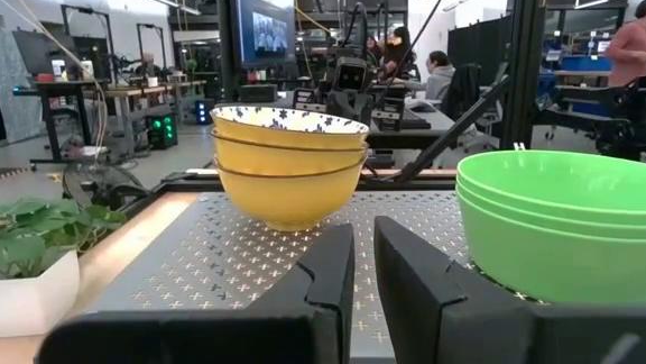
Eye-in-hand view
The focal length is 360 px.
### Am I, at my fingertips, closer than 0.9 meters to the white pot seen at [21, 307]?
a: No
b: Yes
b

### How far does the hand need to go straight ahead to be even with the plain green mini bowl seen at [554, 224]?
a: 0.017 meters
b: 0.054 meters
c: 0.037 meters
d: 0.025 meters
b

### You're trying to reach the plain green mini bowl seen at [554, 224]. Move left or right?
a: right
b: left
a

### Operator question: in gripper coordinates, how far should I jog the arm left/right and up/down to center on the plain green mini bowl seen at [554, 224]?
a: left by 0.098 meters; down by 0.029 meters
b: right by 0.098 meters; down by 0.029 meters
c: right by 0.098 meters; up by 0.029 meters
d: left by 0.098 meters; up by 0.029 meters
b

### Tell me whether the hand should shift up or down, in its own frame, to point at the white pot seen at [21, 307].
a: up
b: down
b

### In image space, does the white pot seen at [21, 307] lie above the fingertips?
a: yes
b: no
b

